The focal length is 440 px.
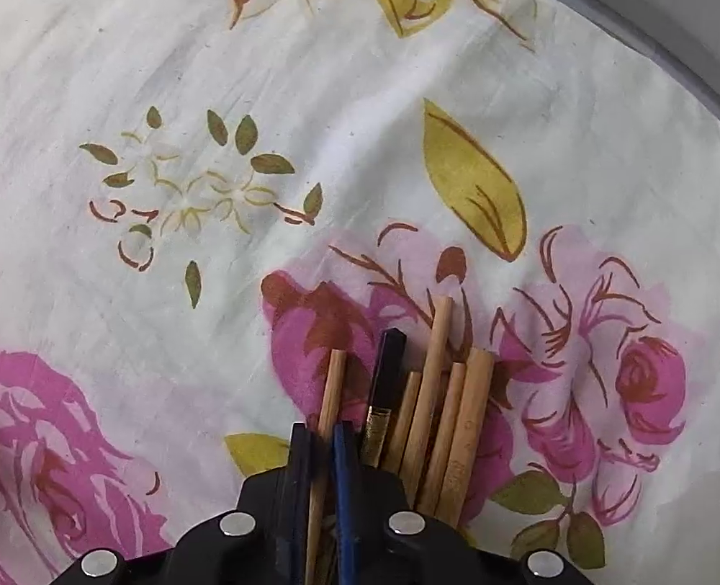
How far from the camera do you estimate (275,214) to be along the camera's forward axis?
0.128 m

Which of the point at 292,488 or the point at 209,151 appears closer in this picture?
the point at 292,488

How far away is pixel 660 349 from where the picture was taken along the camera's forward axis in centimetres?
12.6

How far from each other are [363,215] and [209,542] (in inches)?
3.71

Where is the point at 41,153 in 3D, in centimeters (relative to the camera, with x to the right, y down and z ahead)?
(-11.8, -5.6, 13.0)

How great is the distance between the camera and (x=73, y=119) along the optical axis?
5.17 inches

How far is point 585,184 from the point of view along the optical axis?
0.129m

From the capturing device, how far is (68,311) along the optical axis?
0.412 feet

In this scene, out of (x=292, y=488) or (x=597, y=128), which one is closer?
(x=292, y=488)

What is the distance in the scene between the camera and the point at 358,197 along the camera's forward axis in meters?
0.128

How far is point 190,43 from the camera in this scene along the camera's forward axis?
13.3 centimetres

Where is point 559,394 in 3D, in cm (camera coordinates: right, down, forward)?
(6.2, 3.0, 12.5)

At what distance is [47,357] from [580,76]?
0.212 m

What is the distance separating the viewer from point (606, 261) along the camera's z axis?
12.8 cm

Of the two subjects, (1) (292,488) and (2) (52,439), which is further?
(2) (52,439)

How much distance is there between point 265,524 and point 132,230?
0.325ft

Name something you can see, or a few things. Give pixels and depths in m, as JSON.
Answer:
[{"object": "floral cloth", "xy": [183, 184], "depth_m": 0.129}]

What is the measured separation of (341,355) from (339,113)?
0.242 feet
